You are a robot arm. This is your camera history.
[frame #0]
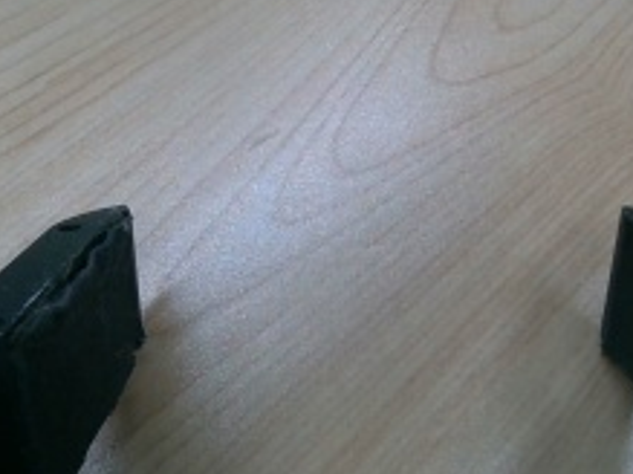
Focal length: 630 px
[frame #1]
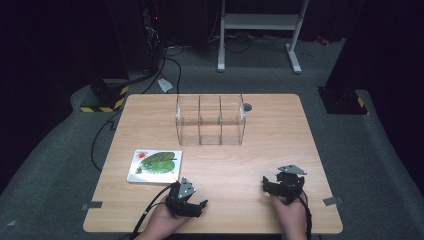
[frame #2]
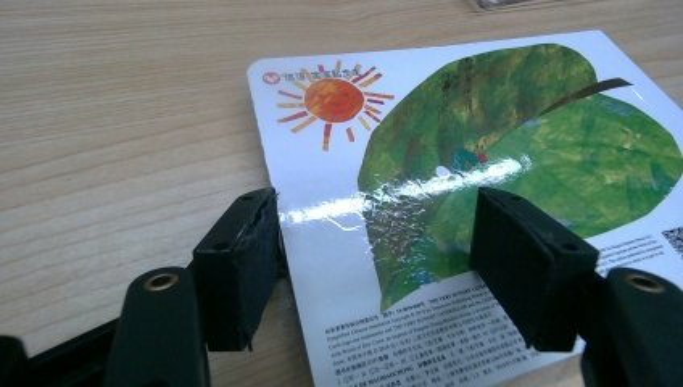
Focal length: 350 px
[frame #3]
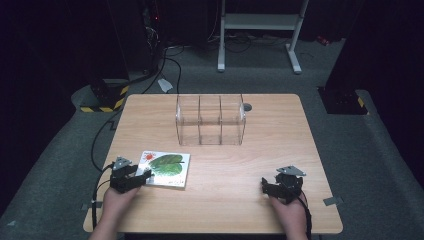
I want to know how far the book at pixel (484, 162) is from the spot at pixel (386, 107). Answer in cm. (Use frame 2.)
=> Around 3.9 cm.
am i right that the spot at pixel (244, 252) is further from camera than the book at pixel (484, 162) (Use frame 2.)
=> no
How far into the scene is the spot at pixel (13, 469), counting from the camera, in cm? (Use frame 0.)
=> Close to 6.4 cm.
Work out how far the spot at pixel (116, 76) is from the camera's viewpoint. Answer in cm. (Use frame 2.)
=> Its depth is about 14.2 cm.
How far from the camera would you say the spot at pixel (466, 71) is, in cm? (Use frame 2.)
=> It's 14.6 cm away.
